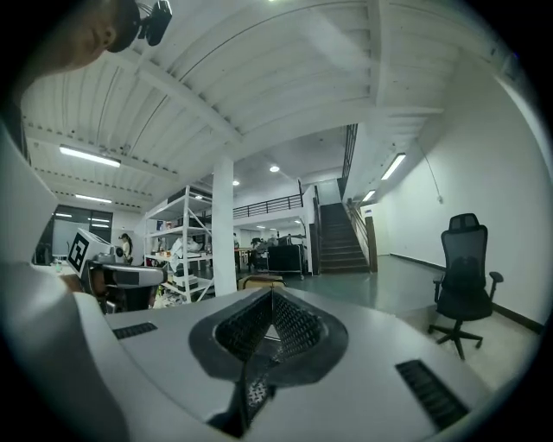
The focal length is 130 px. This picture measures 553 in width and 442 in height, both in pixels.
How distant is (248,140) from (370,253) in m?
3.387

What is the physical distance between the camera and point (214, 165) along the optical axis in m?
2.089

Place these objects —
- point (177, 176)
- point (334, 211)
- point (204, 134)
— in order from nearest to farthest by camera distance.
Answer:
point (204, 134) → point (177, 176) → point (334, 211)

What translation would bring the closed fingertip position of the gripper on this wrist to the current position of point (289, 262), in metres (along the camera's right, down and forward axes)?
(0.392, 0.831, 2.862)

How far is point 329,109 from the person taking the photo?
132.6cm

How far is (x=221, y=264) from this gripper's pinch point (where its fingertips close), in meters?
1.881

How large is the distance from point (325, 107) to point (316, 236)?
106.19 inches

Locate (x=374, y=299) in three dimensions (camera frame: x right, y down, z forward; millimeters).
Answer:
(1369, 1018, 1339)

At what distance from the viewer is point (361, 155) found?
226.2cm

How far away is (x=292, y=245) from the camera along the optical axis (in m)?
2.962

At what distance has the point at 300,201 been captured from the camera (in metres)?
8.041

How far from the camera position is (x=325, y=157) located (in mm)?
6520

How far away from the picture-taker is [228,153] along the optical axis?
2052 mm

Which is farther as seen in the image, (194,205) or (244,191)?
(244,191)

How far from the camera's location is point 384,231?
4111mm

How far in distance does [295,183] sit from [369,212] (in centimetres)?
499.3

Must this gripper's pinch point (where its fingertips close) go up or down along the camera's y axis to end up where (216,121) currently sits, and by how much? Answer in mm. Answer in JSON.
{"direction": "up", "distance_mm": 1417}

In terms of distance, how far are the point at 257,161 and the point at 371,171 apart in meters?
5.507

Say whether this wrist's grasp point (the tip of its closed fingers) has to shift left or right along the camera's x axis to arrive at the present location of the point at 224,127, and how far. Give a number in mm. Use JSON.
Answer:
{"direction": "left", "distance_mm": 669}

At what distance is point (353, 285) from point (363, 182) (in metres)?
3.297

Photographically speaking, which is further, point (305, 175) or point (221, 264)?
point (305, 175)

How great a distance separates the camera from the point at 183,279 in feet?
4.738

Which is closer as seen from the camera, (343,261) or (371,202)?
(343,261)

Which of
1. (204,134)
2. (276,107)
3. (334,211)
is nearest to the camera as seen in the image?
(276,107)

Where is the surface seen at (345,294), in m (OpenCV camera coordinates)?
(1.115, 1.085, 1.710)

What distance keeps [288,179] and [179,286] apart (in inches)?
324.15

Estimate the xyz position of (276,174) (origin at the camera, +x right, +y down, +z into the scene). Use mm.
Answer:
(276, -3155, 7982)
